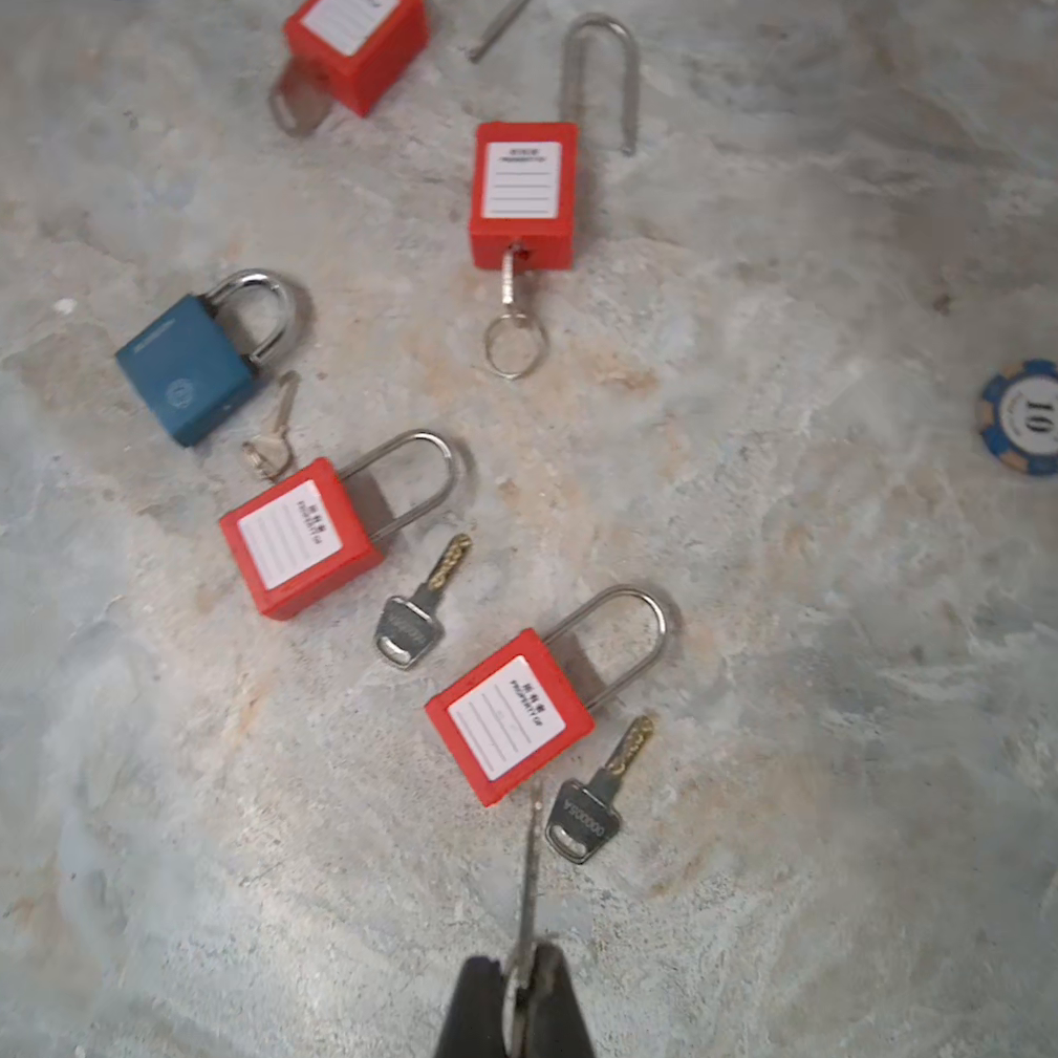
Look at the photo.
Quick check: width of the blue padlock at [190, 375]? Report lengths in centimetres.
About 4.4 centimetres
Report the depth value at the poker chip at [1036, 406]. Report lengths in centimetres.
About 25.2 centimetres
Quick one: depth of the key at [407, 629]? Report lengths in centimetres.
About 26.2 centimetres
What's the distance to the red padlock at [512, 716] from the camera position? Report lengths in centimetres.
About 23.6 centimetres
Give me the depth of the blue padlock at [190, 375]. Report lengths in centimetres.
About 27.0 centimetres
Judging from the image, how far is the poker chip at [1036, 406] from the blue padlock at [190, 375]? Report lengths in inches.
About 12.2 inches
